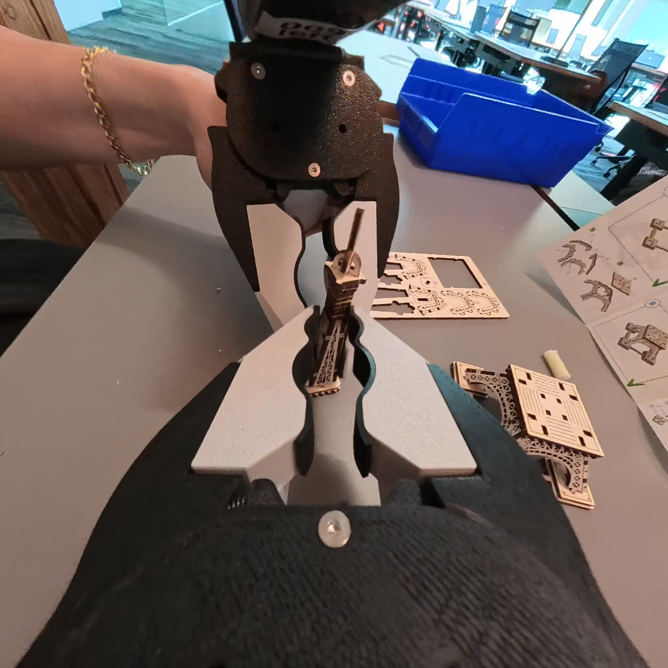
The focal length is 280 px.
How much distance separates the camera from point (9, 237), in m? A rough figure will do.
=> 1.16 metres
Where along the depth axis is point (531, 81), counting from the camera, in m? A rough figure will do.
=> 2.81 metres
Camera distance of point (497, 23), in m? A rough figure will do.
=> 3.79 metres
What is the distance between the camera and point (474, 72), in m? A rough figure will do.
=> 0.53 metres
